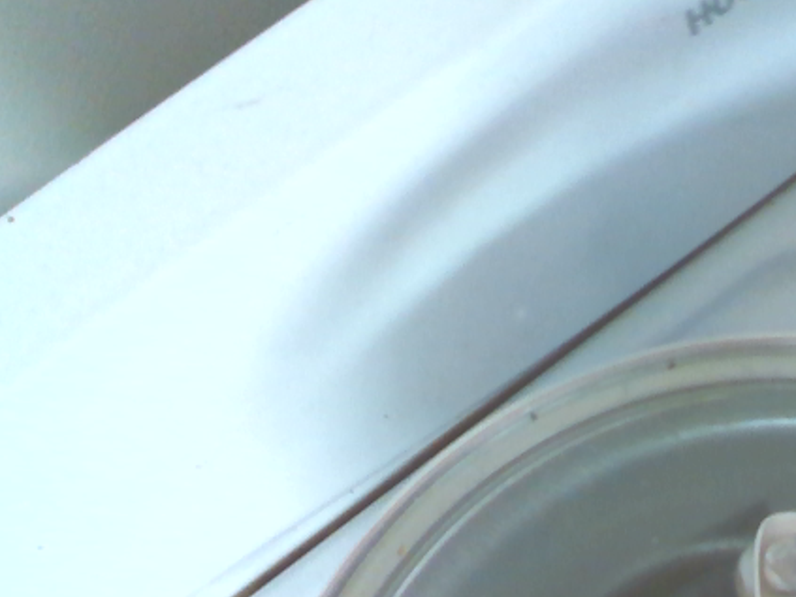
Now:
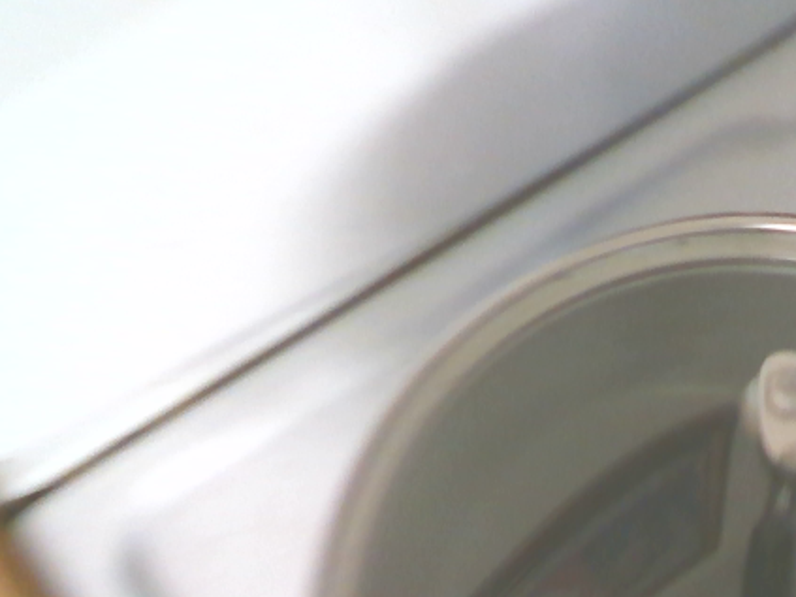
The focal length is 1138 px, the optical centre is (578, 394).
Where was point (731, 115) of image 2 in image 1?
[768, 248]
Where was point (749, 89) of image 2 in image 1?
[785, 219]
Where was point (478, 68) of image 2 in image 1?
[491, 249]
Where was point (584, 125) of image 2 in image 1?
[612, 281]
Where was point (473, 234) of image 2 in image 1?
[508, 402]
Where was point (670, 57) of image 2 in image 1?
[695, 203]
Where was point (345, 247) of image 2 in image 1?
[376, 435]
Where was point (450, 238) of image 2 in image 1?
[485, 409]
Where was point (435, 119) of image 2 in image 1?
[453, 303]
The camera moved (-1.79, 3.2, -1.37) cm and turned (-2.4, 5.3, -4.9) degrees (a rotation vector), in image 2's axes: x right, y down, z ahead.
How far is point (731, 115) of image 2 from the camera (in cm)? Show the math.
Match in image 1: (768, 248)
Lens distortion: small
Without the rotation = (768, 248) rotated by (2.4, -5.3, 4.9) degrees = (676, 214)
Shift in y = 214 - 115 = 99 px
Pixels from centre = 214 - 394 = -180 px
Depth = (focal length * move down - pixels from centre * move ahead) / shift = (1138 * 3.2 - (-180) * (-1.37)) / 99 = (3641.6 - 246.6) / 99 = 3395 / 99 = 34.3 cm
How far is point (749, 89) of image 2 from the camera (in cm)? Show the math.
Match in image 1: (785, 219)
Lens distortion: small
Without the rotation = (785, 219) rotated by (2.4, -5.3, 4.9) degrees = (695, 186)
Shift in y = 186 - 89 = 97 px
Pixels from centre = 186 - 394 = -208 px
Depth = (focal length * move down - pixels from centre * move ahead) / shift = (1138 * 3.2 - (-208) * (-1.37)) / 97 = (3641.6 - 284.96) / 97 = 3356.64 / 97 = 34.6 cm
